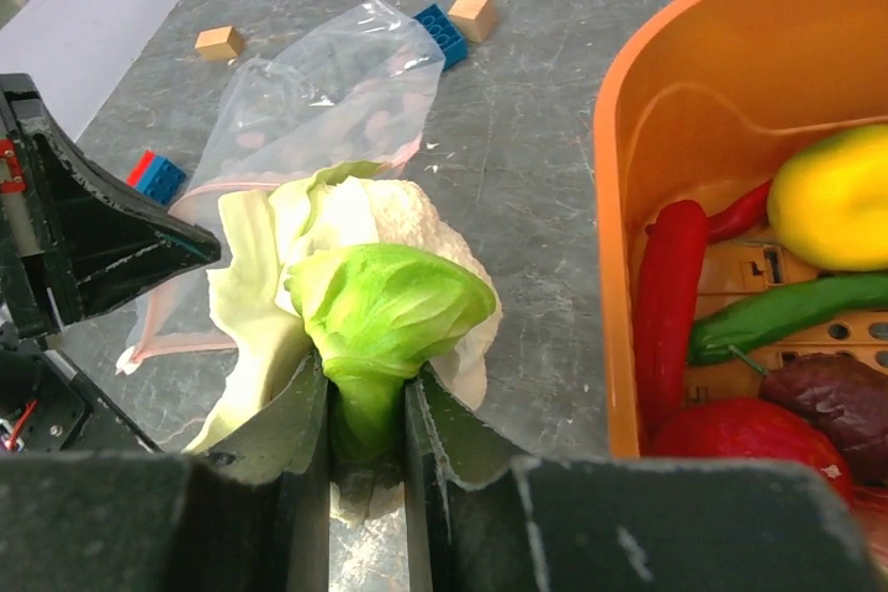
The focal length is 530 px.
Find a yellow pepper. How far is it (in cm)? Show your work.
Pixel: (834, 200)
Opposite edges: (834, 135), (834, 270)
Size in pixels = 270 - 135 = 135 px
Real size ≈ 6.9 cm
Depth = focal length · real size / size in pixels = 530 · 6.9 / 135 = 27.1 cm
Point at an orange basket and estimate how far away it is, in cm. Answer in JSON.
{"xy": [743, 77], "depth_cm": 26.1}
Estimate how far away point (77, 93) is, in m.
0.76
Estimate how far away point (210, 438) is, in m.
0.13
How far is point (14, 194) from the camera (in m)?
0.19
